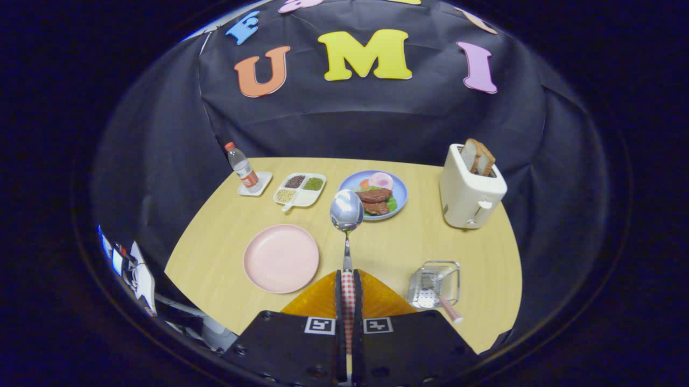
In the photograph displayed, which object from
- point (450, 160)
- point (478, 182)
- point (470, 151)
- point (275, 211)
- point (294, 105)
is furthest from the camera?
point (294, 105)

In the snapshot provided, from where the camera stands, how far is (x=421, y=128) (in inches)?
24.77

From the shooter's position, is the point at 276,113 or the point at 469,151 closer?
the point at 469,151

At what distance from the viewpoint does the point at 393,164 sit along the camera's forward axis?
26.16 inches

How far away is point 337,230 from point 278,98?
717mm

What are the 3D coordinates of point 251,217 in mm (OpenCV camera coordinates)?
(-326, 79, 509)

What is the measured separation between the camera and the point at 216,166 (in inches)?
34.49

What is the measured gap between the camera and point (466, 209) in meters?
0.356

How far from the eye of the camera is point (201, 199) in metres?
0.839

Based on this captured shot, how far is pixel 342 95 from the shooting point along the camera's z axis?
594 millimetres

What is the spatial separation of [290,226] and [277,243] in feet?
0.217

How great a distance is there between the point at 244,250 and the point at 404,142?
0.764 metres

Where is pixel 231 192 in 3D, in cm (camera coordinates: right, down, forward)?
(-52.0, -2.4, 63.3)

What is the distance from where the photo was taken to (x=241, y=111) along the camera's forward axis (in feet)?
2.230

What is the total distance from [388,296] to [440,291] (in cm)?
30.1

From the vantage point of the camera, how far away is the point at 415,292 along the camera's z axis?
0.860ft

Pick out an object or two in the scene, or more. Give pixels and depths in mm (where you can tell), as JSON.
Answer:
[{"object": "pink plate", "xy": [281, 258], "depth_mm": 389}, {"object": "wire cutlery holder", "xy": [435, 283]}, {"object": "white coaster", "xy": [262, 180], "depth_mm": 637}, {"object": "white toaster", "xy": [469, 195], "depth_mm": 327}, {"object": "spoon", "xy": [346, 210], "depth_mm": 197}, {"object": "white divided dish", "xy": [300, 189], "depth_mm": 565}]

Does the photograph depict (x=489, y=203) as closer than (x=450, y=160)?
Yes
